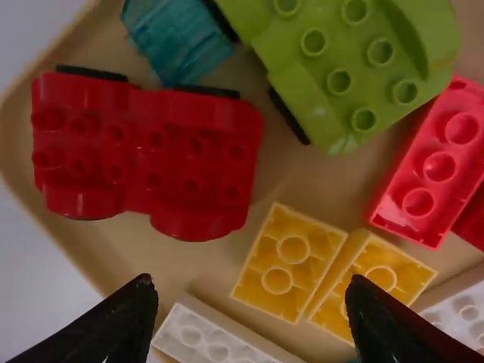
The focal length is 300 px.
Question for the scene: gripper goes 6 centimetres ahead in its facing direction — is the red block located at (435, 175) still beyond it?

no

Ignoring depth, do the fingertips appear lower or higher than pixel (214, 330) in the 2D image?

higher

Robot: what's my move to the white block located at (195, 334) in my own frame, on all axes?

2.8 centimetres to the left, 6.4 centimetres down, 3.2 centimetres forward

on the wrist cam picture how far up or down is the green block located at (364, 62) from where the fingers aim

6.6 centimetres up

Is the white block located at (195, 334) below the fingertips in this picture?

yes

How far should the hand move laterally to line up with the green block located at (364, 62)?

4.1 centimetres to the right

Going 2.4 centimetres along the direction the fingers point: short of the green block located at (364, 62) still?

yes

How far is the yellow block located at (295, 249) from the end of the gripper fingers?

3.6 centimetres

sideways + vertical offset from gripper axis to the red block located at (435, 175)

7.8 centimetres to the right, 2.2 centimetres up

